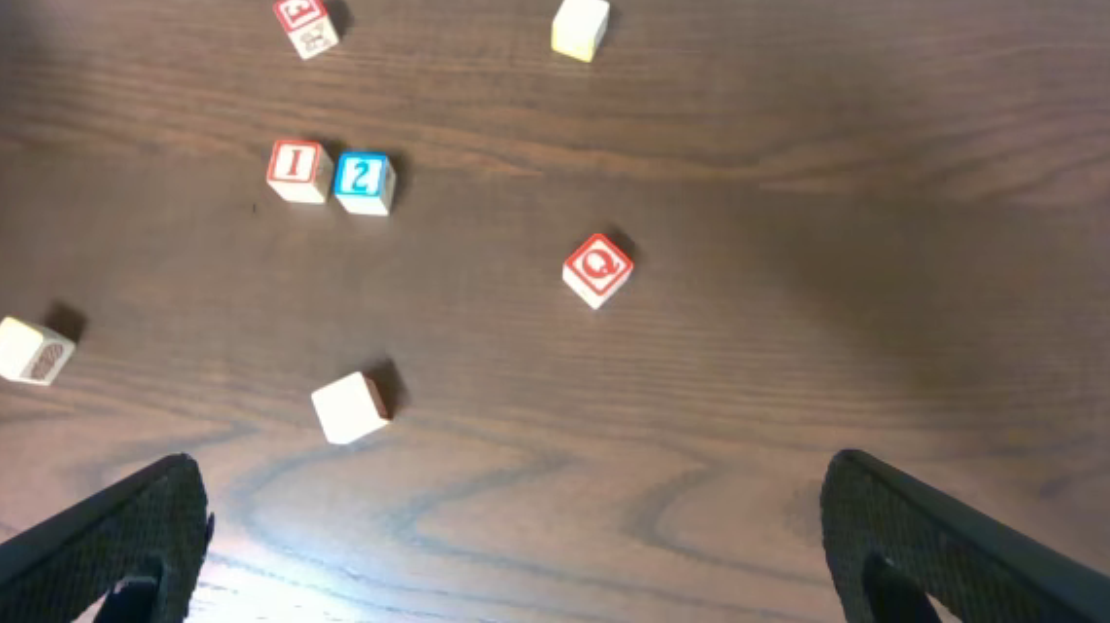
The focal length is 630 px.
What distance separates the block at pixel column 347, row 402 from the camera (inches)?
Its depth is about 14.1 in.

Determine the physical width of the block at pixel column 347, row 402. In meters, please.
That'd be about 0.036 m.

